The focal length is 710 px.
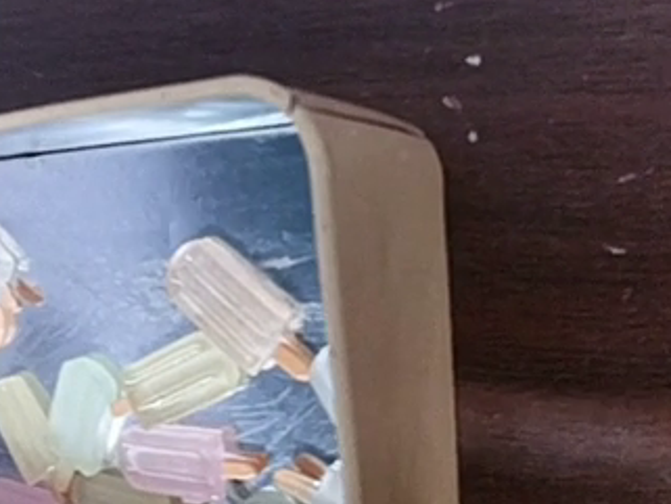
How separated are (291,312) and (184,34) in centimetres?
6.1

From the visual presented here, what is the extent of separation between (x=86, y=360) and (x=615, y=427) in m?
0.112

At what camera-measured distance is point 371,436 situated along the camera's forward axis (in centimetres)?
8.2

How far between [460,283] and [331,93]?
4.2 centimetres

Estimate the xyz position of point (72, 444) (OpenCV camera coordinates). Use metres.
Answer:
(-0.063, 0.047, 0.159)

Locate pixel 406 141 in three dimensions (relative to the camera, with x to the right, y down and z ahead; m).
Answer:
(0.011, -0.016, 0.104)

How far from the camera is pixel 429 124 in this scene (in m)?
0.120

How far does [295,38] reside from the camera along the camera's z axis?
129 mm

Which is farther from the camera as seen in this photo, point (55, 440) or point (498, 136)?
point (55, 440)

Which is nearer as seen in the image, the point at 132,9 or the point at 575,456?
the point at 575,456

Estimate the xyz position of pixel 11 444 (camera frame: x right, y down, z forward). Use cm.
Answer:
(-8.5, 5.1, 16.9)

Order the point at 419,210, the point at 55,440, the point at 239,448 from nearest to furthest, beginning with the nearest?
the point at 419,210 → the point at 239,448 → the point at 55,440

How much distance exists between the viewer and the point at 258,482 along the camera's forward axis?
0.139 metres

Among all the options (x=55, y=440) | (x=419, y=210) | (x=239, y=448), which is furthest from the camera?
(x=55, y=440)

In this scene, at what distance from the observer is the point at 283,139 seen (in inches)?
5.11

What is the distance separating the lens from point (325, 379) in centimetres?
13.1

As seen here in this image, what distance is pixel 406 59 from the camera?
0.121 metres

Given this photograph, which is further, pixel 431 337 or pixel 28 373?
pixel 28 373

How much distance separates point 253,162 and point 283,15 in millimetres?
29

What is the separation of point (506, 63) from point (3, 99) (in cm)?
12.4

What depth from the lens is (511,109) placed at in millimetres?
115

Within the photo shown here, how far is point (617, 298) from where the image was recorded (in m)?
0.110

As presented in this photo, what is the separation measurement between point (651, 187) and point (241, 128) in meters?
0.075
